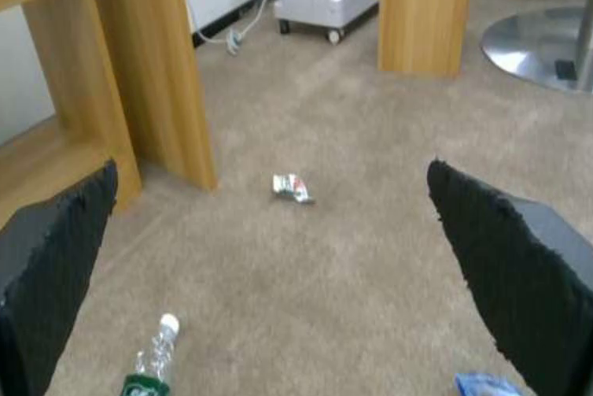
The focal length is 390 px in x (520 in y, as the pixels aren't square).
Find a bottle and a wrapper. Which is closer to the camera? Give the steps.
Bottle: at (147, 378), depth ≈ 51.7 cm
Wrapper: at (291, 189), depth ≈ 80.1 cm
Depths: 51.7 < 80.1
Closer to the camera: bottle
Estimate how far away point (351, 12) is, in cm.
136.7
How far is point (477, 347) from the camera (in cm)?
51.8
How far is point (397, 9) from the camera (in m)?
1.06
